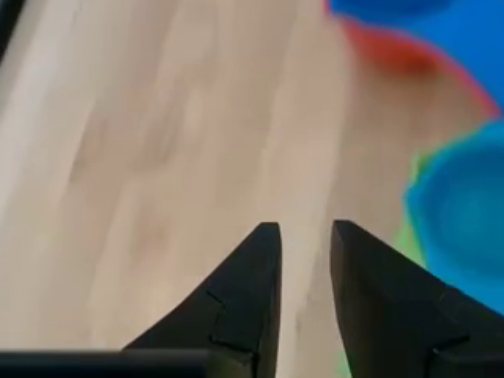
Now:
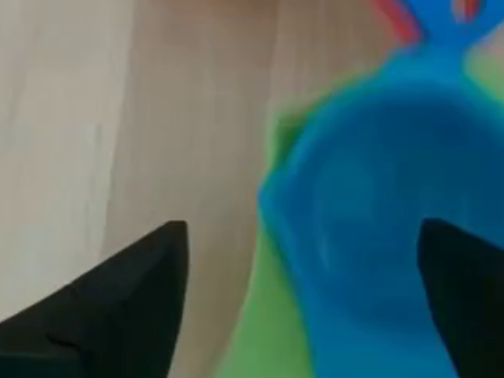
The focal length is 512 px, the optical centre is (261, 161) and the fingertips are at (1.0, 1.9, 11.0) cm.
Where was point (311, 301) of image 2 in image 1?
[434, 256]
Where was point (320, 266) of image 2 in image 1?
[442, 239]
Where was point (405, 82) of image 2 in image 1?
[491, 139]
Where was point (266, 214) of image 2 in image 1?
[407, 209]
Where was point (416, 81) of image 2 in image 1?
[498, 138]
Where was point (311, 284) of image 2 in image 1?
[435, 247]
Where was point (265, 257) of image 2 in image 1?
[408, 232]
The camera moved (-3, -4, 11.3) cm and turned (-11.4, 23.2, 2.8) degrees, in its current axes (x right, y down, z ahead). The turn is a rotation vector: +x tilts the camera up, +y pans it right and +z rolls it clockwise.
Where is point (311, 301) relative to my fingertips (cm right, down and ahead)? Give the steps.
Same point in image 1: (434, 256)
Lens distortion: small
Corrected for the turn = (434, 256) rotated by (11.4, -23.2, -2.8) degrees = (221, 147)
Parallax in y = 147 - 301 = -154 px
Pixels from centre = 147 - 161 = -14 px
Depth = (focal length × move down - pixels from centre × move ahead) / parallax = (512 × (-4) - (-14) × 11.3) / (-154) = (-2048 - (-158.2)) / (-154) = -1889.8 / (-154) = 12.3 cm
Right of the camera = (x - centre x) × depth / focal length = (311 - 261) × 12.3 / 512 = 1.2 cm
Down from the camera = (y - centre y) × depth / focal length = (301 - 161) × 12.3 / 512 = 3.4 cm
Offset = (right, down, depth) - fingertips = (1.2, 3.4, 12.3) - (1.0, 1.9, 11.0) = (0.2, 1.5, 1.3) cm
Would the fingertips close on that exact spot? no
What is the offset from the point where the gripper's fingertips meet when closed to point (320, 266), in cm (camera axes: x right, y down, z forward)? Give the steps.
Same point in image 1: (442, 239)
Lens distortion: small
Corrected for the turn = (442, 239) rotated by (11.4, -23.2, -2.8) degrees = (227, 130)
Parallax in y = 130 - 266 = -136 px
Pixels from centre = 130 - 161 = -31 px
Depth = (focal length × move down - pixels from centre × move ahead) / parallax = (512 × (-4) - (-31) × 11.3) / (-136) = (-2048 - (-350.3)) / (-136) = -1697.7 / (-136) = 12.5 cm
Right of the camera = (x - centre x) × depth / focal length = (320 - 261) × 12.5 / 512 = 1.4 cm
Down from the camera = (y - centre y) × depth / focal length = (266 - 161) × 12.5 / 512 = 2.6 cm
Offset = (right, down, depth) - fingertips = (1.4, 2.6, 12.5) - (1.0, 1.9, 11.0) = (0.4, 0.7, 1.5) cm
Would the fingertips close on that exact spot? maybe
